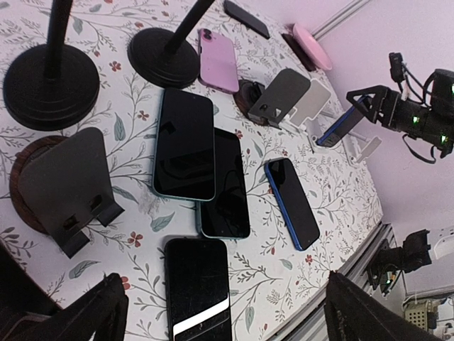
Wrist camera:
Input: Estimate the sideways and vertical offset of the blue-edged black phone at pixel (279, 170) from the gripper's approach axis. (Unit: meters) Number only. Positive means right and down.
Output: 0.085, 0.078
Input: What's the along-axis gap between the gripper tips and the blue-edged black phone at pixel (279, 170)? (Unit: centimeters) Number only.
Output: 27.2
